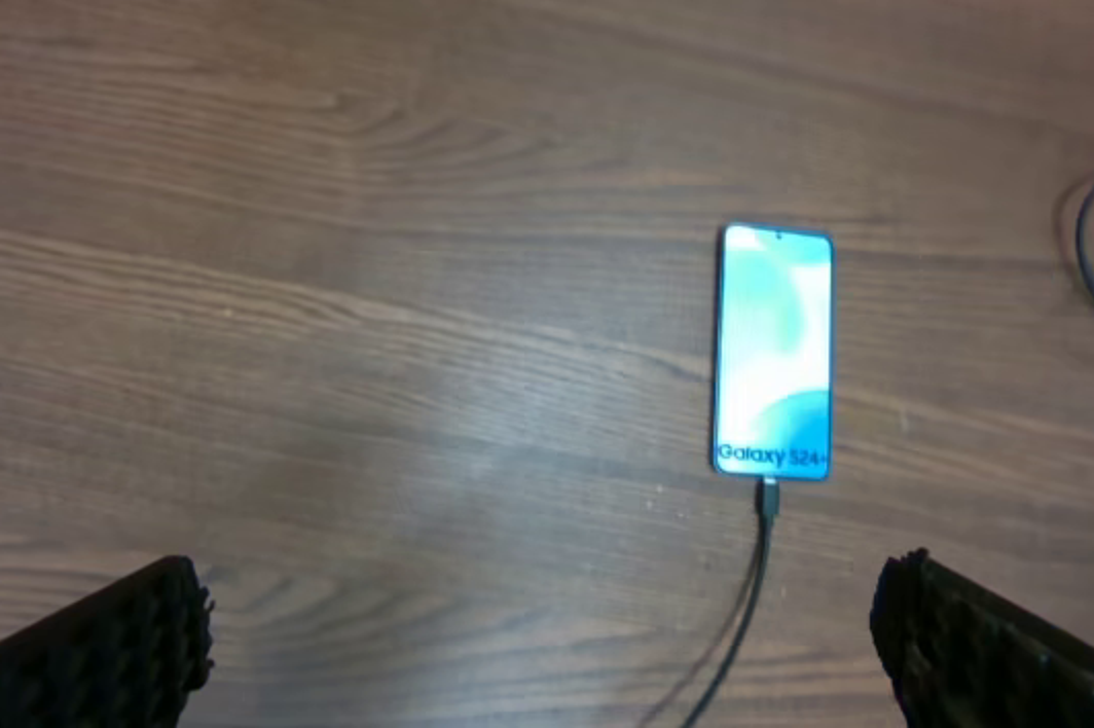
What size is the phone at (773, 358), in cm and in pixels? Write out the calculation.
Real size ≈ 15.5 cm
Opposite edges: (772, 475), (775, 228)
Apparent size = sqrt((775 - 772)^2 + (475 - 228)^2) = 247 px
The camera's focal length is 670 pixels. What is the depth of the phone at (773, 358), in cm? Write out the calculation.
Depth = focal length * real size / apparent size = 670 * 15.5 / 247 = 42.0 cm
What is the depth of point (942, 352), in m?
0.44
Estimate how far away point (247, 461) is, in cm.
37.2
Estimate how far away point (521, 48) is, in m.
0.43
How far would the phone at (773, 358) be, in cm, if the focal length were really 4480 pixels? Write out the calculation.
Depth = focal length * real size / apparent size = 4480 * 15.5 / 247 = 281.1 cm
